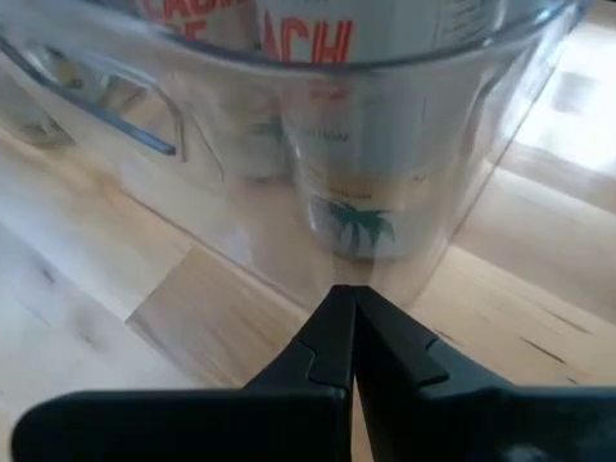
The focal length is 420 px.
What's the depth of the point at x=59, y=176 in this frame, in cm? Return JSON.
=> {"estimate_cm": 19.5}
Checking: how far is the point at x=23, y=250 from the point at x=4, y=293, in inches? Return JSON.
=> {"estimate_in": 0.8}
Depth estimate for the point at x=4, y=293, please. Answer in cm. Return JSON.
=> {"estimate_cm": 16.3}
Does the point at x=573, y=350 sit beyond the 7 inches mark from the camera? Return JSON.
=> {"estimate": false}
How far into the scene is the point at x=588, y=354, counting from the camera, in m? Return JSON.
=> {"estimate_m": 0.127}
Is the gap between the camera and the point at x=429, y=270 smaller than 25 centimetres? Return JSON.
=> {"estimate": true}
